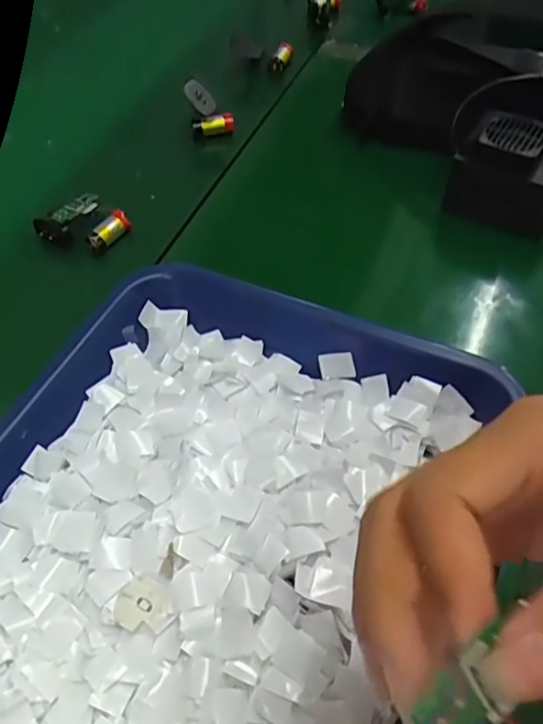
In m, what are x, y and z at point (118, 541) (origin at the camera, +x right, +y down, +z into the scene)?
(-0.074, 0.087, 0.279)

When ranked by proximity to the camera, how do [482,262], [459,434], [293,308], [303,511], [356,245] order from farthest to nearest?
1. [356,245]
2. [482,262]
3. [293,308]
4. [459,434]
5. [303,511]

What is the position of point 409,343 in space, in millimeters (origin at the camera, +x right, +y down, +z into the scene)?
(77, -11, 323)

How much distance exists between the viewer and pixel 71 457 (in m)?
0.316

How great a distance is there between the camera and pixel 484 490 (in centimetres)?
15.3

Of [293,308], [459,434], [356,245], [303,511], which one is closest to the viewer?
[303,511]

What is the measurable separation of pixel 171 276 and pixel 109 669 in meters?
0.218

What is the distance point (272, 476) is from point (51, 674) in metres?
0.129

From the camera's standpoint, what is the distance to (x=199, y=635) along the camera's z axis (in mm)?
252

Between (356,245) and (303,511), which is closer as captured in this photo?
(303,511)

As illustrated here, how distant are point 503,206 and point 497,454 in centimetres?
30.7

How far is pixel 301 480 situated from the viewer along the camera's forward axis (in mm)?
290

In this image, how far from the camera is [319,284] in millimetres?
965

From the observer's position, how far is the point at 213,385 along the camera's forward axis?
1.090ft

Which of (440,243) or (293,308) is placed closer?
(293,308)

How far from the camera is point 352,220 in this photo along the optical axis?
0.814 meters

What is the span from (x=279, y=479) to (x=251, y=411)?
49 millimetres

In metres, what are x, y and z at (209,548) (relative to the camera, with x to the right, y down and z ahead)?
(-0.029, 0.088, 0.271)

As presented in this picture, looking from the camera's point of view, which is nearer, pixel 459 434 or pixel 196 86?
pixel 459 434

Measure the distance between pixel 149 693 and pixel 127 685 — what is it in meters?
0.010

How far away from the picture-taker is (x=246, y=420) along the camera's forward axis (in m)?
0.319

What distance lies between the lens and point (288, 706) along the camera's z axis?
0.776 ft

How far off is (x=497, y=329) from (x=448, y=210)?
0.386 feet
